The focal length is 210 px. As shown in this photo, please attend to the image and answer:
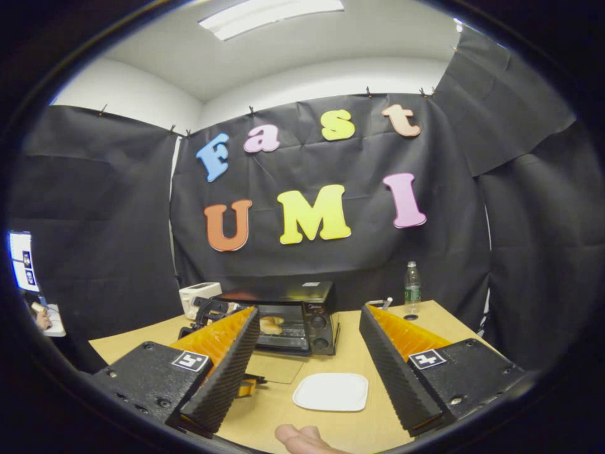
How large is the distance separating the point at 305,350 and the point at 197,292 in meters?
0.562

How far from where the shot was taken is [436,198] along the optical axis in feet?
2.819

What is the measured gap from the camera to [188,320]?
2.299 feet

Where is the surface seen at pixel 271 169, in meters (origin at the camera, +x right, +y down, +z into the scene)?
(-0.184, -0.381, 1.143)

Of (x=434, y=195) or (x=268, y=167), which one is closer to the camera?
(x=434, y=195)

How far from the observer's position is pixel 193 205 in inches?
47.10

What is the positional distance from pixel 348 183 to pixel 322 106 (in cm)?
67.8

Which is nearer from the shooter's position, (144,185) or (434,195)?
(434,195)

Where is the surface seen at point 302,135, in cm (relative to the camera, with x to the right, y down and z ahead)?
(-0.1, -64.1, 113.4)

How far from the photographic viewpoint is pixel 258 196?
1.131m

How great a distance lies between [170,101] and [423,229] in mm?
3039

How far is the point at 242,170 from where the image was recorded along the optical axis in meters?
1.190

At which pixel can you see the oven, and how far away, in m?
(305, 318), 0.442 m

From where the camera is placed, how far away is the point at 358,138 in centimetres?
103.2

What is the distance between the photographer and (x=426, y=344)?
0.077 metres

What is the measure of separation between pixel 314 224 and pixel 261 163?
0.548m

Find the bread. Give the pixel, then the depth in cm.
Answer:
[271,324], 52.8 cm

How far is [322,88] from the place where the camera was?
1.432 meters

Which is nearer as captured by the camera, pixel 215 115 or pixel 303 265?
pixel 303 265
